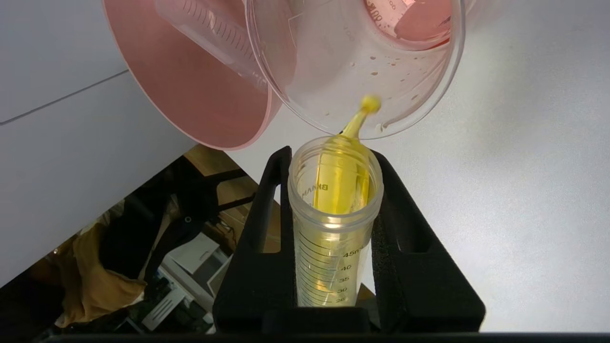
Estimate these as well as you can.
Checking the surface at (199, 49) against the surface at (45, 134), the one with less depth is the surface at (199, 49).
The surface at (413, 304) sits seven centimetres from the camera.
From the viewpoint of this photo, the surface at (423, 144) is twenty-three centimetres away.
